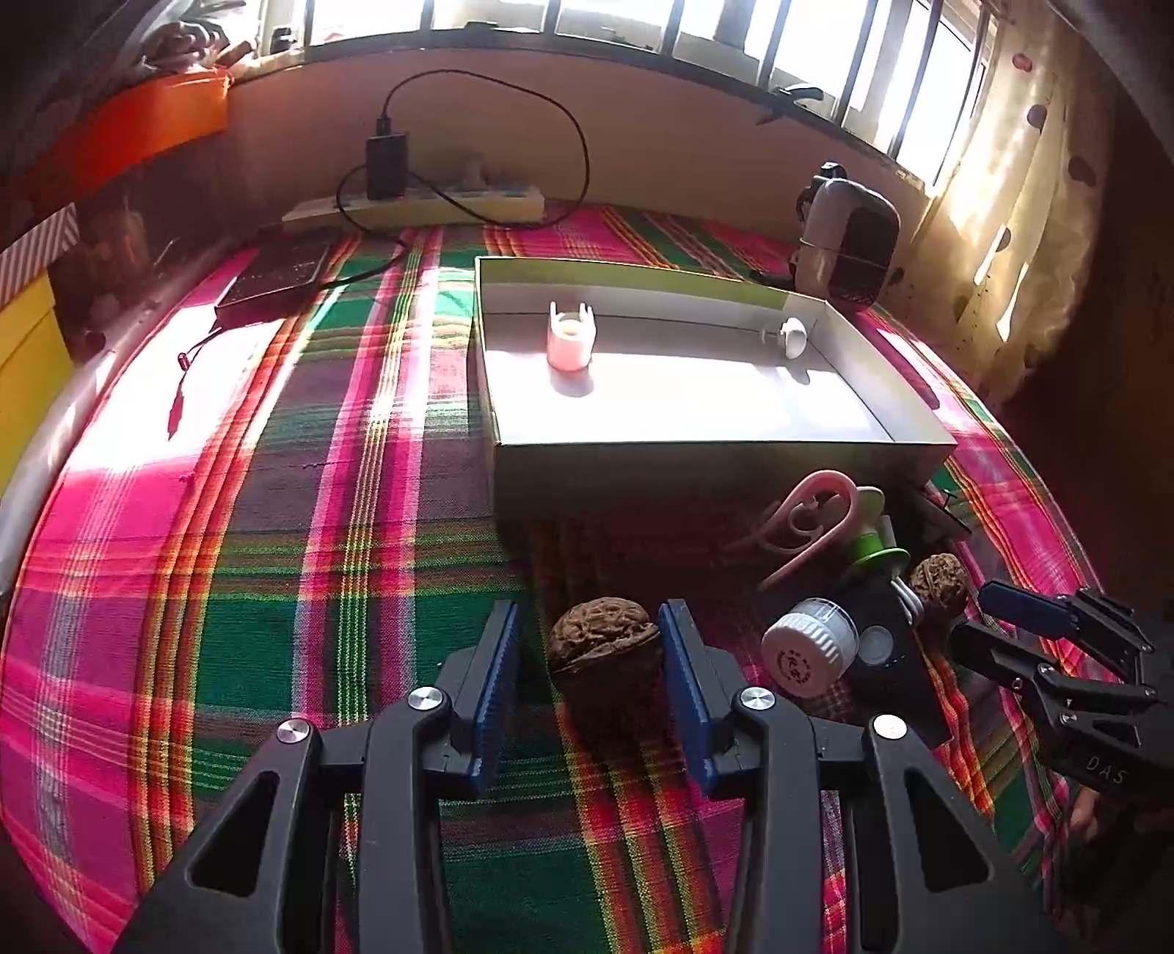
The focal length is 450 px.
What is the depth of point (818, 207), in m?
0.301
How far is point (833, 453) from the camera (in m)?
0.161
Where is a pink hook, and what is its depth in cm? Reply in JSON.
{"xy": [839, 522], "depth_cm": 14.0}
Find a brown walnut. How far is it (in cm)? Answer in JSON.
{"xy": [602, 639], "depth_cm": 10.9}
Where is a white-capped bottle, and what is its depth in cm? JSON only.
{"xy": [806, 645], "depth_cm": 11.3}
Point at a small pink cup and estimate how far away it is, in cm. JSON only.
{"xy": [569, 341], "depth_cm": 19.8}
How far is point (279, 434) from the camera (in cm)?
15.9
